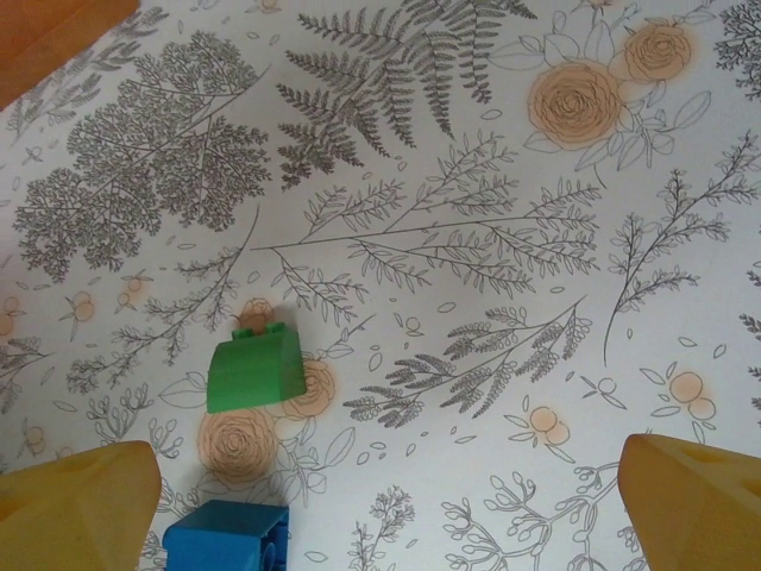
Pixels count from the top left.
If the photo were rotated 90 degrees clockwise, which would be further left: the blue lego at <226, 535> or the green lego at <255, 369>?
the blue lego
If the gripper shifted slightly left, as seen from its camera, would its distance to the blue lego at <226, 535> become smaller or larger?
smaller
